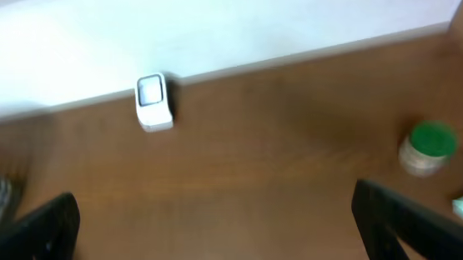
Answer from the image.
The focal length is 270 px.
what length is the green-lidded white jar located at <428, 148>
Give it in m.
0.110 meters

From where this photo was taken, how far away is the green-lidded white jar located at <428, 148> (m)?
0.483 meters

